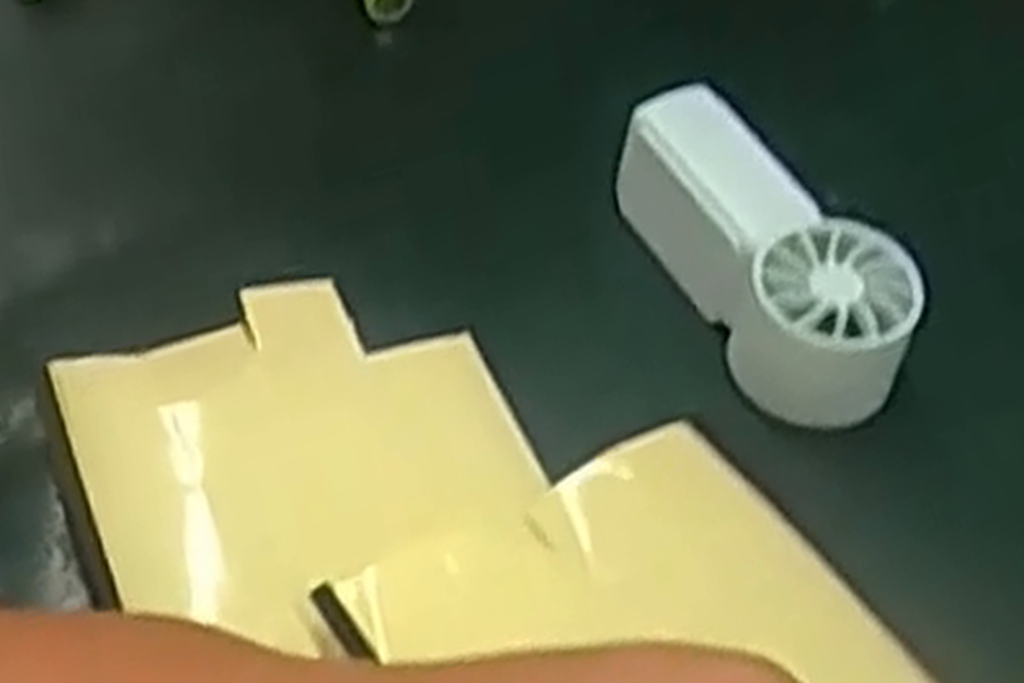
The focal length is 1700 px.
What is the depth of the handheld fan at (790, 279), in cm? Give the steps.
Edges: (619, 156), (896, 381)
Actual size ≈ 9.0 cm
Apparent size = √((896 - 619)² + (381 - 156)²) = 357 px
Depth = focal length · actual size / apparent size = 1700 · 9.0 / 357 = 42.9 cm
